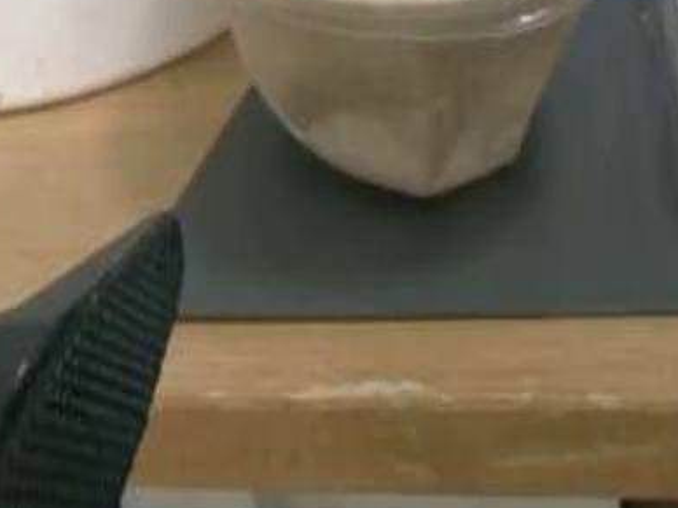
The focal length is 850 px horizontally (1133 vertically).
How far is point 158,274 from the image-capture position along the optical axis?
0.113 metres

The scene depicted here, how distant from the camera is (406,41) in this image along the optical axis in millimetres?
201

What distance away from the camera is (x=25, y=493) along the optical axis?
86 millimetres

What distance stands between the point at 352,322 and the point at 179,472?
54 mm

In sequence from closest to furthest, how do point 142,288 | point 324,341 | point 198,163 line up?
1. point 142,288
2. point 324,341
3. point 198,163

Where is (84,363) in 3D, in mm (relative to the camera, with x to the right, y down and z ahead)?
(-26, 8, 96)

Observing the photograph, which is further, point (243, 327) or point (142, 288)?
point (243, 327)

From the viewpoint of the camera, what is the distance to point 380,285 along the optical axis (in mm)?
244

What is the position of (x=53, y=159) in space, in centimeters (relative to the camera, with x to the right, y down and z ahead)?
(-10.9, -2.9, 34.8)

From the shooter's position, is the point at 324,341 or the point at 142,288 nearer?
the point at 142,288

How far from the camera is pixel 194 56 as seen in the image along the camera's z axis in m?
0.398

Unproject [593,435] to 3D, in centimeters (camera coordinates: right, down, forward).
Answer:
(6.0, 3.2, 20.0)

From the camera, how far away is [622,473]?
202mm

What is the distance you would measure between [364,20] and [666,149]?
0.384 feet

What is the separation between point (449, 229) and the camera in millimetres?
256

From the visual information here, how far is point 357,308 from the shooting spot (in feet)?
0.786

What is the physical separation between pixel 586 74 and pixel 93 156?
0.190m

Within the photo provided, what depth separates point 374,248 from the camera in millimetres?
257

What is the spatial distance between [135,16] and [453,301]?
0.203 m

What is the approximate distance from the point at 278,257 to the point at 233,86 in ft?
0.387

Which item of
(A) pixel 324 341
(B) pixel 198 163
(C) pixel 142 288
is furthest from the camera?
(B) pixel 198 163

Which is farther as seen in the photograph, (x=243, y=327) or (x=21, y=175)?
(x=21, y=175)
